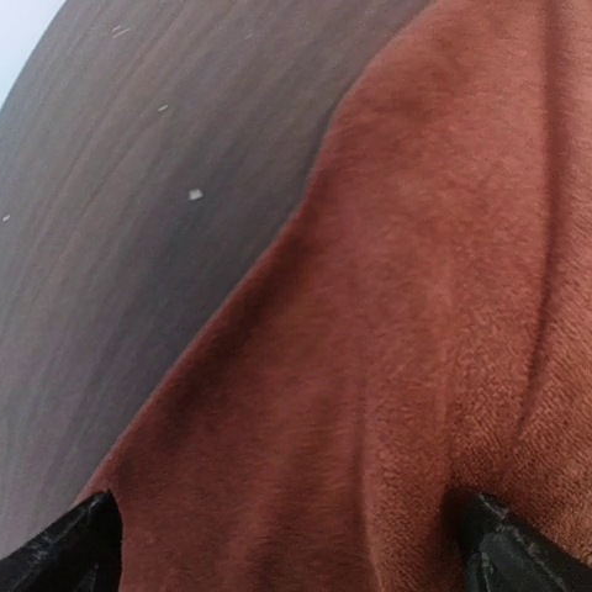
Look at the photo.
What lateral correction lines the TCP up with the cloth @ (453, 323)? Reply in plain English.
That's 3.8 cm right.
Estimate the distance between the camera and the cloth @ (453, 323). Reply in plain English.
Roughly 9.4 cm.
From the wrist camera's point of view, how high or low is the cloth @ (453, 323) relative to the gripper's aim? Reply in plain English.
4.5 cm up.
